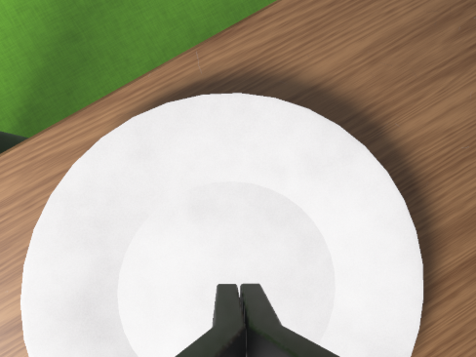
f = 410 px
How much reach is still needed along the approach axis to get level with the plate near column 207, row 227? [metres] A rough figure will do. Around 0.14 metres forward.
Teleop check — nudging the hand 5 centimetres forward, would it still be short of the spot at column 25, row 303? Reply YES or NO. YES.
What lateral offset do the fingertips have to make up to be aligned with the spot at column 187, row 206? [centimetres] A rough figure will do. Something like 2 centimetres left.
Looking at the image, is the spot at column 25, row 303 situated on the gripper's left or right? Confirmed: left.
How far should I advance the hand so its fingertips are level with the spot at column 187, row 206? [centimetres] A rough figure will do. About 14 centimetres along the axis.
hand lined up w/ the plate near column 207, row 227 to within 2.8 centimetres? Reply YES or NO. YES.
